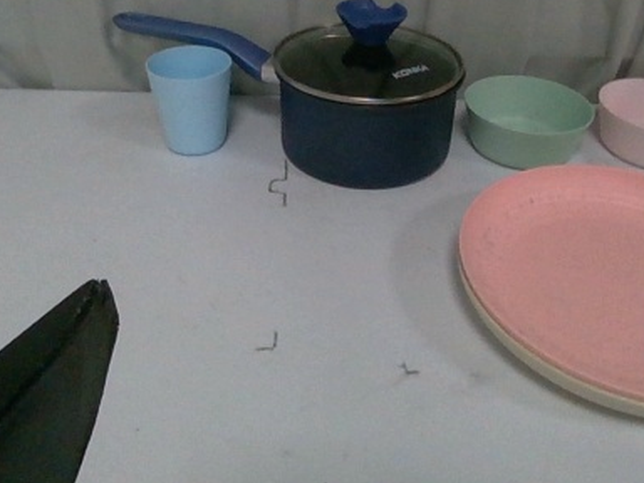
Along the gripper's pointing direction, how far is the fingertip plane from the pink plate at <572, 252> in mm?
Roughly 312 mm ahead of the tips.
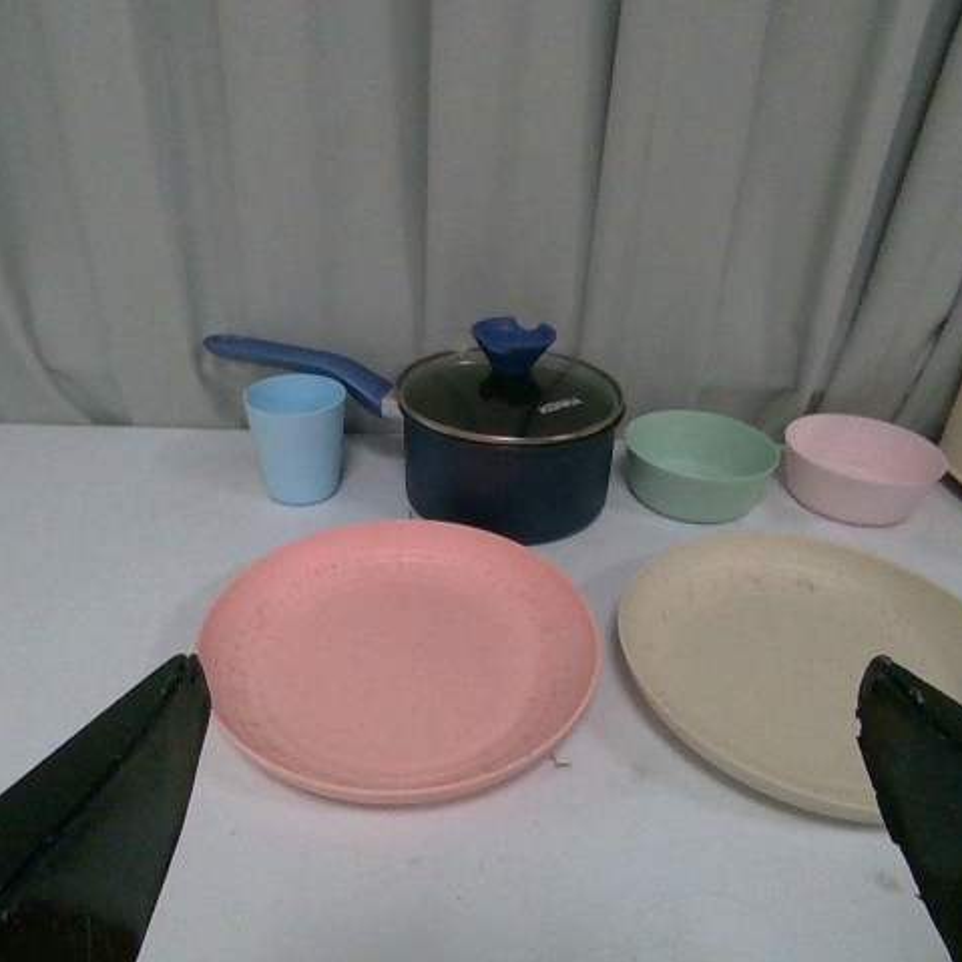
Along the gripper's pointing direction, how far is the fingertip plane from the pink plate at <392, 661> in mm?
Roughly 278 mm ahead of the tips.
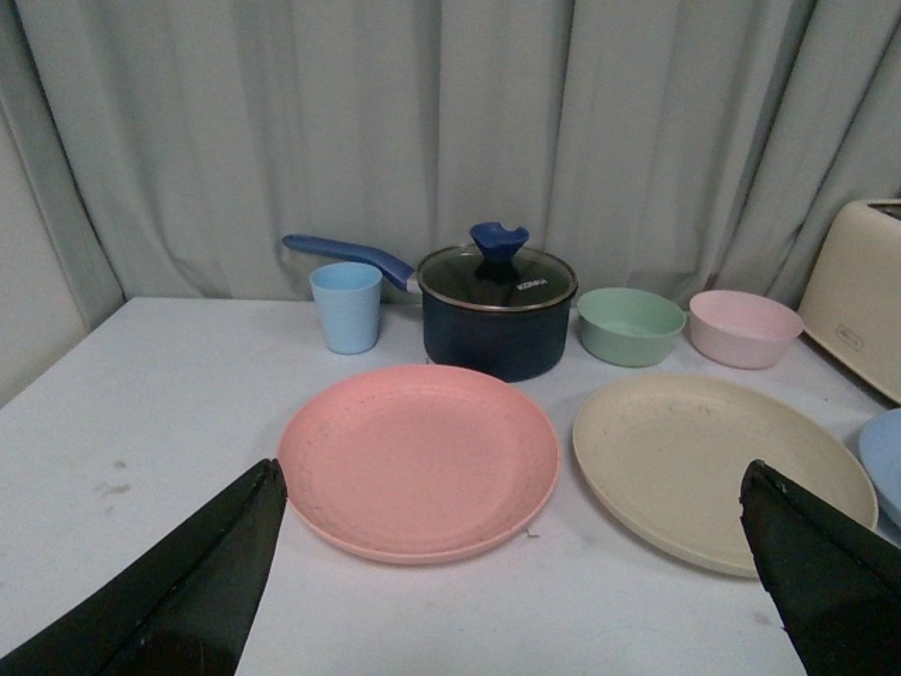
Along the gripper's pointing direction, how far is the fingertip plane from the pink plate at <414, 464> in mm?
Roughly 278 mm ahead of the tips.
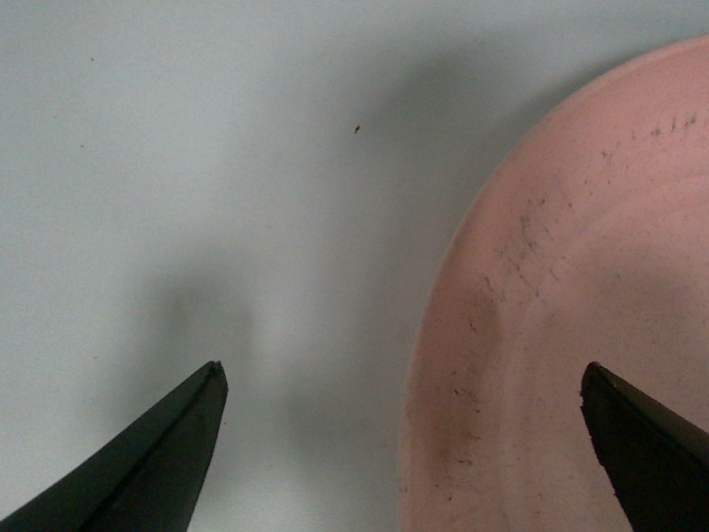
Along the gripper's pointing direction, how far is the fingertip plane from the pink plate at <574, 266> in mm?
Roughly 31 mm ahead of the tips.
